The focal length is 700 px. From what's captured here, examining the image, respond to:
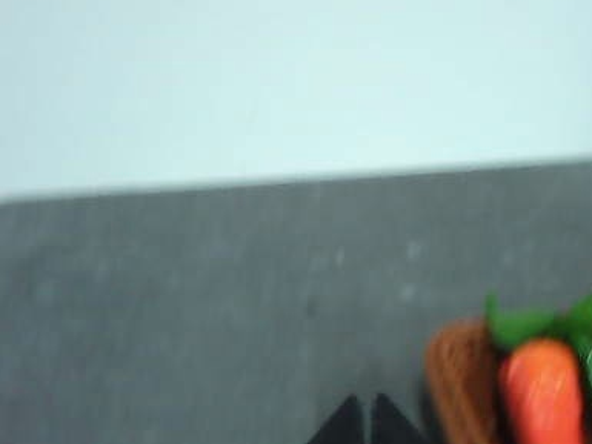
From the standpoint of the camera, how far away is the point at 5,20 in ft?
2.353

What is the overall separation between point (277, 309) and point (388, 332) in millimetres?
93

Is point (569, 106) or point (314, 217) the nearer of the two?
point (314, 217)

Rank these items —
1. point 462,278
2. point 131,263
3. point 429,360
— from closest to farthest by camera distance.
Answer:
point 429,360 < point 462,278 < point 131,263

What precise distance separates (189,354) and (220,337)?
2.8cm

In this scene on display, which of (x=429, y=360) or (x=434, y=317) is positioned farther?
(x=434, y=317)

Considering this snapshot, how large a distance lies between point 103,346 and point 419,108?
0.428 metres

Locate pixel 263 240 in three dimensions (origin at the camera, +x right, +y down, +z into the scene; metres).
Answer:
(-0.030, 0.017, 0.662)

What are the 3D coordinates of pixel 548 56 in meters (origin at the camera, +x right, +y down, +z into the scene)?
(0.275, -0.182, 0.745)

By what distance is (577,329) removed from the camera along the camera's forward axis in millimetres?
365

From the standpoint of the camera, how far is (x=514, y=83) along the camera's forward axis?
0.759 meters

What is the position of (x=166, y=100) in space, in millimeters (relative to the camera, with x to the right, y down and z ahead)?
(-133, -126, 756)

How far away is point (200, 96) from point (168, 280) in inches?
9.34

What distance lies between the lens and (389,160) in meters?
0.797

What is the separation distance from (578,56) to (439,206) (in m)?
0.237

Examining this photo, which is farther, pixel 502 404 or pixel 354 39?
pixel 354 39

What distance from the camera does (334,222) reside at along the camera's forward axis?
2.259ft

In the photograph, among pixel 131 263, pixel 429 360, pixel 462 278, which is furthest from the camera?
pixel 131 263

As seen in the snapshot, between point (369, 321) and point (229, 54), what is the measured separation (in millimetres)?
350

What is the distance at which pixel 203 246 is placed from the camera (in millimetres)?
660

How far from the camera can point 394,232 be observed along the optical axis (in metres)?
0.656

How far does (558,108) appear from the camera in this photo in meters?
0.774

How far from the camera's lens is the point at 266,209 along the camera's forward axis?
0.729 metres
